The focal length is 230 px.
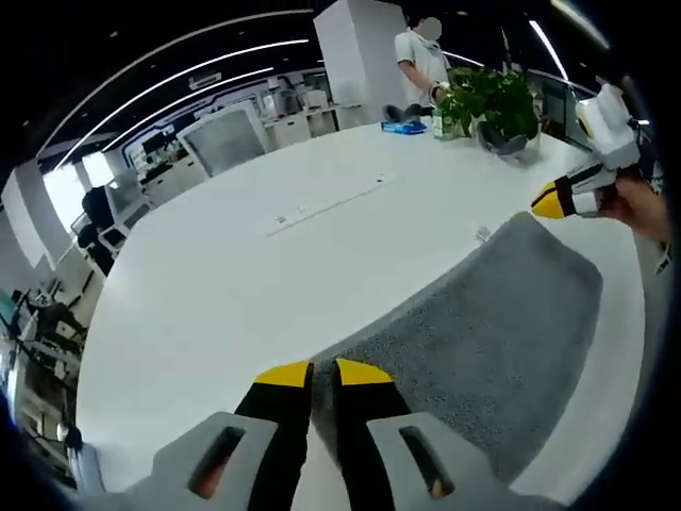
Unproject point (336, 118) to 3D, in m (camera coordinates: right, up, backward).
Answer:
(0.100, 2.449, -3.404)

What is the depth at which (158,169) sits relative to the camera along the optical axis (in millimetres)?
1855

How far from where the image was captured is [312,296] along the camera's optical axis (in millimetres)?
232

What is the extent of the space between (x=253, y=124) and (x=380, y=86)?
2565 millimetres

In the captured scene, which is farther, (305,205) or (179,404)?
(305,205)

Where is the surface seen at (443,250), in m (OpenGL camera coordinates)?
(0.132, 0.010, -0.243)

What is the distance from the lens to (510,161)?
0.437 meters

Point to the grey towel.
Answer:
[500, 330]

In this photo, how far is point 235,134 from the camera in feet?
2.828

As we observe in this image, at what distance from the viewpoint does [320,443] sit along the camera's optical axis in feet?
0.394

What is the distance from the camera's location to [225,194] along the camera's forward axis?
55.1cm

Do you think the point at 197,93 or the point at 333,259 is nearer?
the point at 333,259

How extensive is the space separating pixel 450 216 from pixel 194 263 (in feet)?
1.337

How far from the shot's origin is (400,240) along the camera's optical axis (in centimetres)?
27.2

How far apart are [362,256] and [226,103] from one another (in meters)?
6.923

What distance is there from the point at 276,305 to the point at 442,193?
31.8cm

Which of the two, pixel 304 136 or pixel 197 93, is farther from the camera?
pixel 197 93

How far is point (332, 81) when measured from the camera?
2.937m

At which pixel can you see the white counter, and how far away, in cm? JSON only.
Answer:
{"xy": [213, 287], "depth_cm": 27.1}
